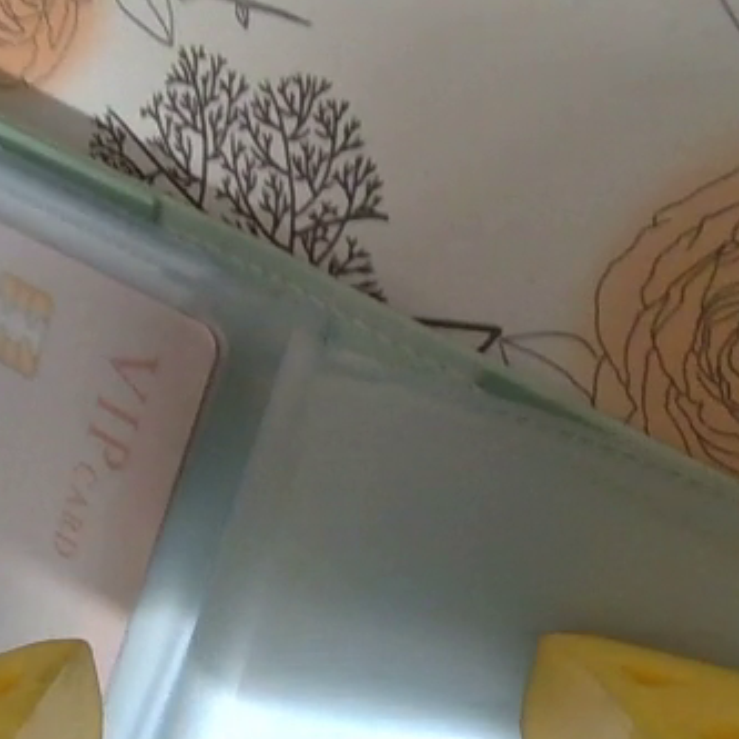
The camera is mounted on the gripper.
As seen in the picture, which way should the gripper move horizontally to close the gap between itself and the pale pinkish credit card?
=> left
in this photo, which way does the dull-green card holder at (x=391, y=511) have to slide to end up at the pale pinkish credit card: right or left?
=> left
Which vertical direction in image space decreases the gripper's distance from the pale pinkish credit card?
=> up
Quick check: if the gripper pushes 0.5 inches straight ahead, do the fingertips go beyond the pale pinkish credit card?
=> no
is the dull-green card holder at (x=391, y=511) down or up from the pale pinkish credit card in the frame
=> down
